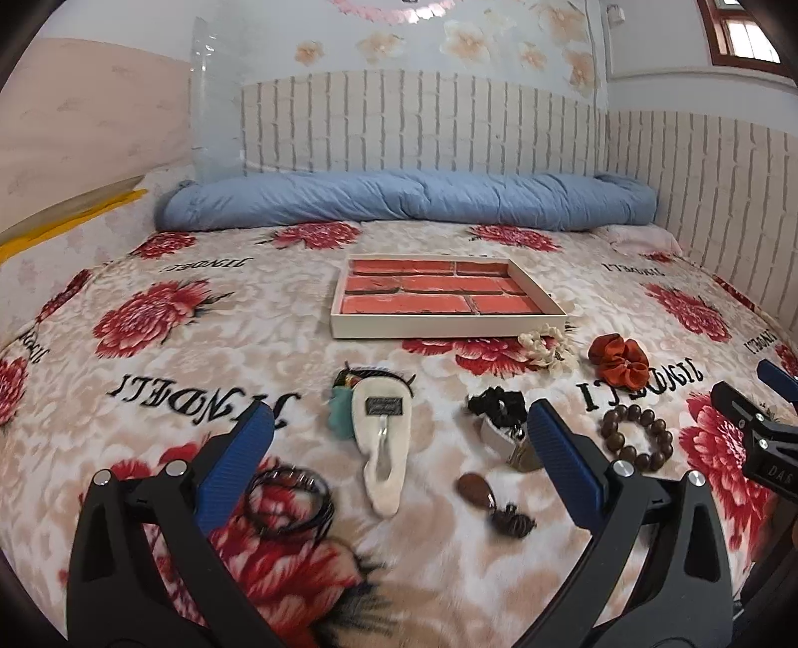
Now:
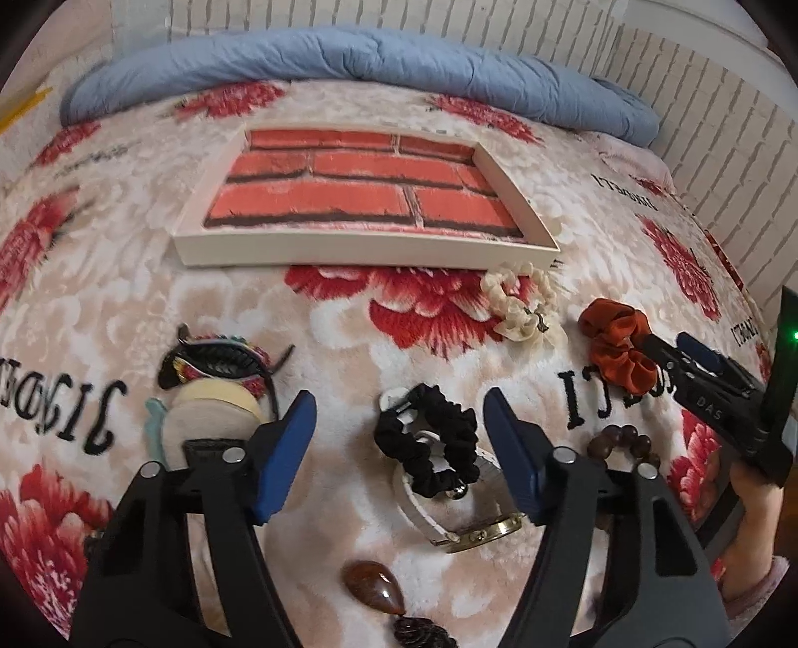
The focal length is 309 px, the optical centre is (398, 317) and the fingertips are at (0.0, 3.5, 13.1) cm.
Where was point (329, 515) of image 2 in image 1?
[444, 452]
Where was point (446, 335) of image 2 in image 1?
[501, 368]
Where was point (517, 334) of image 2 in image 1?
[543, 362]
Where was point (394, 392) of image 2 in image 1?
[475, 393]
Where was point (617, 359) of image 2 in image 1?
[615, 369]
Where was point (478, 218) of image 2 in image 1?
[515, 309]
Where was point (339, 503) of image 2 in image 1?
[450, 446]
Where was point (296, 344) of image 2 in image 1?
[416, 374]
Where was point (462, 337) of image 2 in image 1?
[511, 369]
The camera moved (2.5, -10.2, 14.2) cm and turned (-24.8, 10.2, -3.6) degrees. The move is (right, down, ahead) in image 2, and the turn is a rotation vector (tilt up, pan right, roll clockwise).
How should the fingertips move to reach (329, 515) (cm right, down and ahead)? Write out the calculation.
Same point in image 1: (444, 452)
Lens distortion: too large to triangulate
Depth by eye ≈ 13.6 cm
Right of the camera ≈ -3.7 cm
Down from the camera ≈ 10.5 cm
Offset = (right, down, depth) − fingertips = (-3.7, 10.5, 13.6) − (0.0, 3.5, 13.1) = (-3.7, 7.0, 0.5) cm
Is that point where the fingertips would close? no
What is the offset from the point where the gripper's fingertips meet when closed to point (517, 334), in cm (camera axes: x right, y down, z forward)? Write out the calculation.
Same point in image 1: (543, 362)
Lens distortion: too large to triangulate
Depth by eye ≈ 21.5 cm
Right of the camera ≈ 8.8 cm
Down from the camera ≈ 1.2 cm
Offset = (right, down, depth) − fingertips = (8.8, 1.2, 21.5) − (0.0, 3.5, 13.1) = (8.8, -2.3, 8.4) cm
Is that point where the fingertips would close? no
